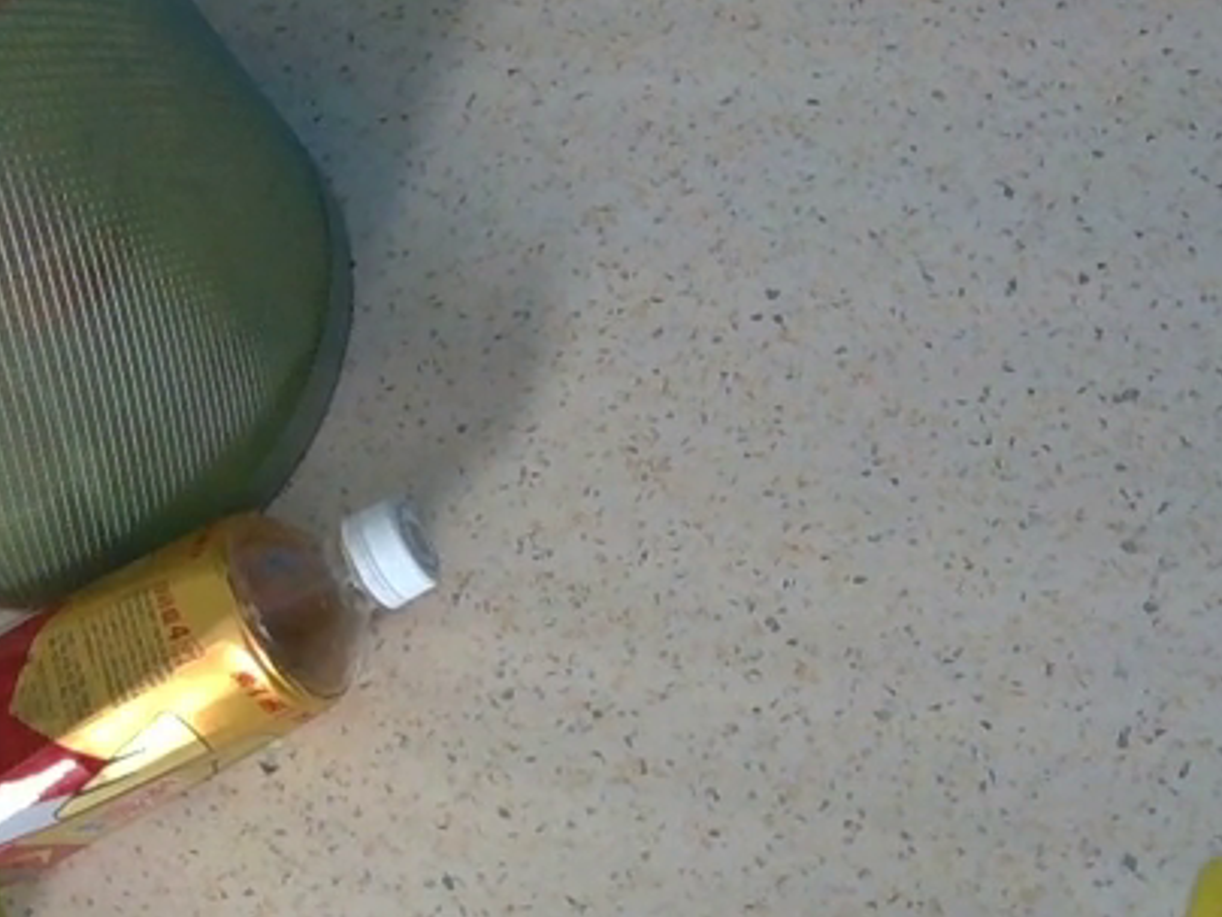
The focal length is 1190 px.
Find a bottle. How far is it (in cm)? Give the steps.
Pixel: (1, 758)
Edge pixels: (93, 584), (191, 782)
Size in pixels = sqrt((191 - 93)**2 + (782 - 584)**2) = 221 px
Actual size ~ 6.5 cm
Depth = focal length * actual size / size in pixels = 1190 * 6.5 / 221 = 35.0 cm
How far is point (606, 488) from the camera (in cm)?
37.4
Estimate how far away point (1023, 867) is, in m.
0.31
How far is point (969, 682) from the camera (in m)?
0.33
